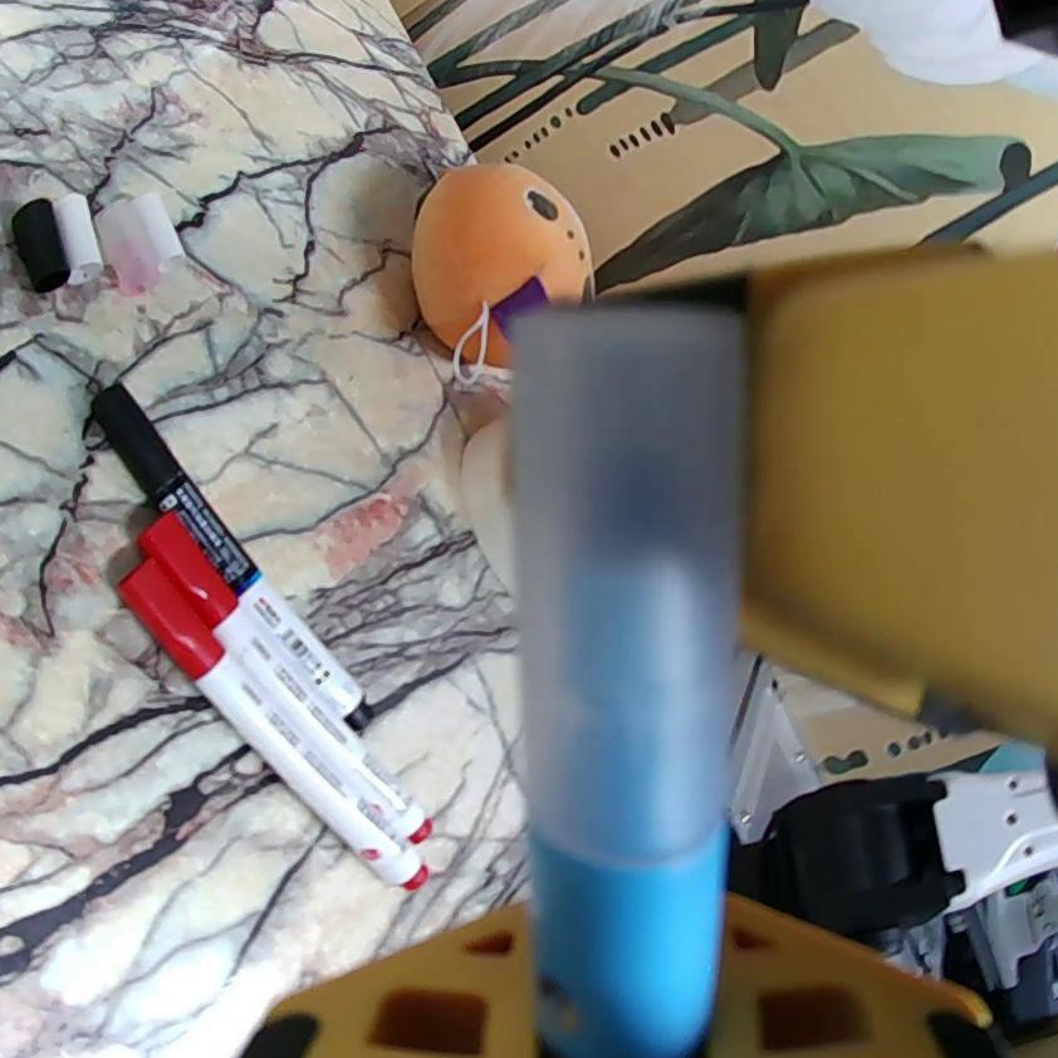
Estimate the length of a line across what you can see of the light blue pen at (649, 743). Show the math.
Real size ≈ 1.3 cm
Endpoints: (524, 743), (725, 743)
Apparent size = 725 - 524 = 201 px
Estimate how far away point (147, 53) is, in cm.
29.8
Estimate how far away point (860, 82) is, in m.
0.541
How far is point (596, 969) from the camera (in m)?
0.053
